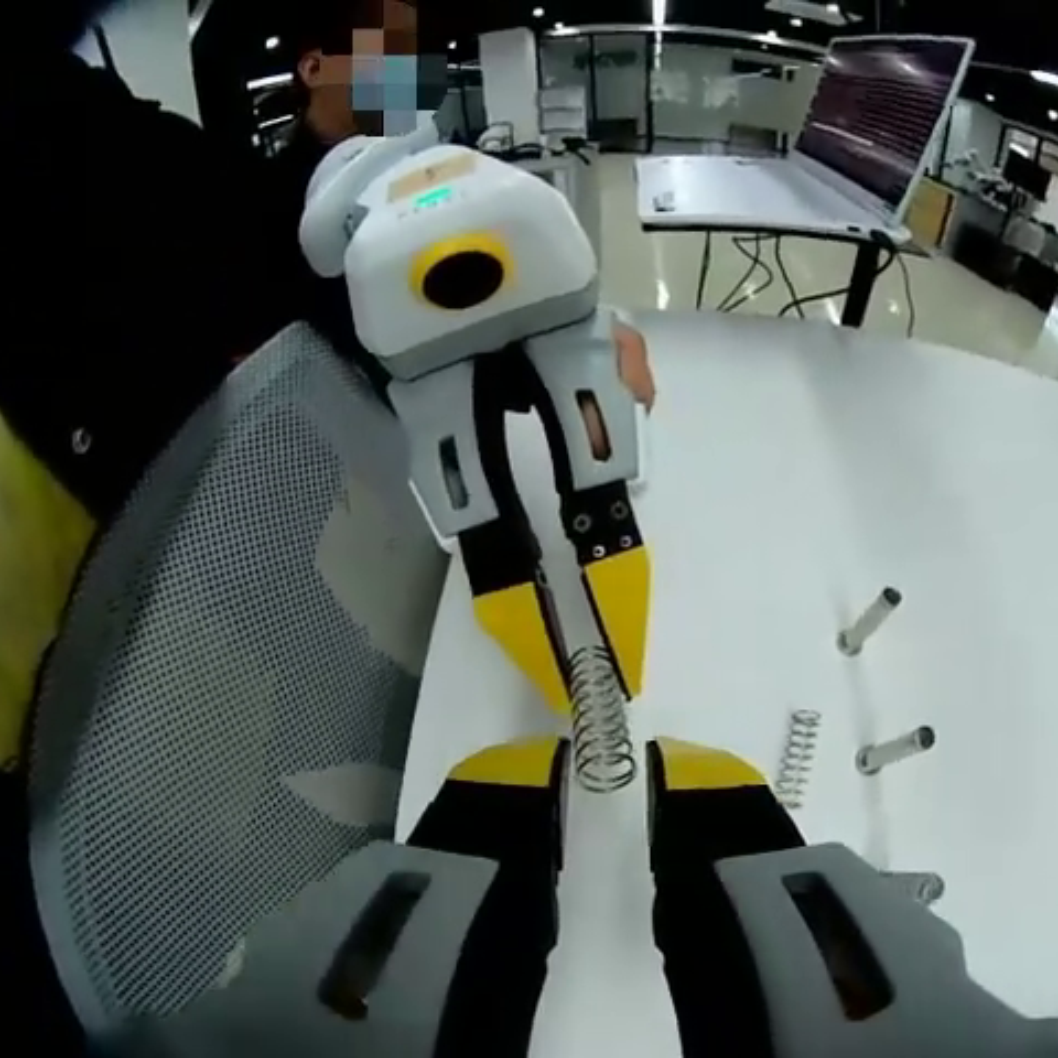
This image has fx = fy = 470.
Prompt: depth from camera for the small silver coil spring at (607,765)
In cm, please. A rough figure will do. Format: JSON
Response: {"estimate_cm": 12}

